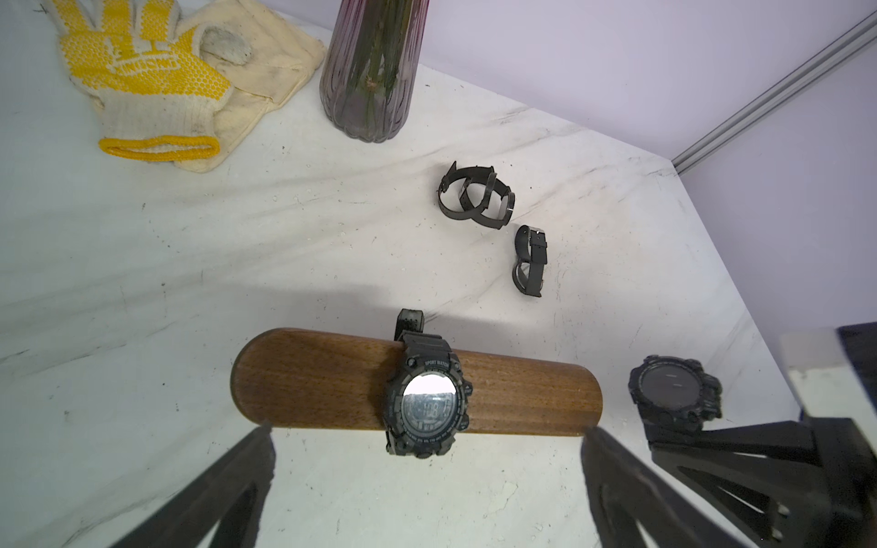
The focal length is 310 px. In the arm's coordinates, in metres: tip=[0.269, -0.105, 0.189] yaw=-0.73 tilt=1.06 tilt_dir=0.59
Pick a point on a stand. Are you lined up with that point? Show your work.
Stand: pixel (322, 375)
Spot straight below the gripper: (341, 457)
Error right in the picture ≈ -0.029 m
Error up in the picture ≈ 0.035 m
Picture right, in the arm's axes = (cos(yaw), sin(yaw)) = (cos(-0.73), sin(-0.73)) = (0.745, -0.667)
Picture up, in the arm's axes = (-sin(yaw), cos(yaw)) = (0.667, 0.745)
Move = error right × picture right + error up × picture up = -0.029 × (0.745, -0.667) + 0.035 × (0.667, 0.745) = (0.002, 0.045) m
Goal = tip + move = (0.269, -0.105) + (0.002, 0.045) = (0.271, -0.060) m
Distance to move = √(0.002² + 0.045²) = 0.045 m
Lined up (within 0.02 m)? 0.045 ≥ 0.02, so no
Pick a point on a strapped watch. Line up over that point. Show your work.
Strapped watch: pixel (427, 403)
Spot straight below the gripper: (341, 457)
Error right in the picture ≈ 0.029 m
Error up in the picture ≈ 0.023 m
Picture right, in the arm's axes = (cos(yaw), sin(yaw)) = (cos(-0.73), sin(-0.73)) = (0.745, -0.667)
Picture up, in the arm's axes = (-sin(yaw), cos(yaw)) = (0.667, 0.745)
Move = error right × picture right + error up × picture up = 0.029 × (0.745, -0.667) + 0.023 × (0.667, 0.745) = (0.037, -0.002) m
Goal = tip + move = (0.269, -0.105) + (0.037, -0.002) = (0.306, -0.107) m
Distance to move = √(0.037² + (-0.002)²) = 0.037 m
Lined up already (within 0.02 m)? 0.037 ≥ 0.02, so no
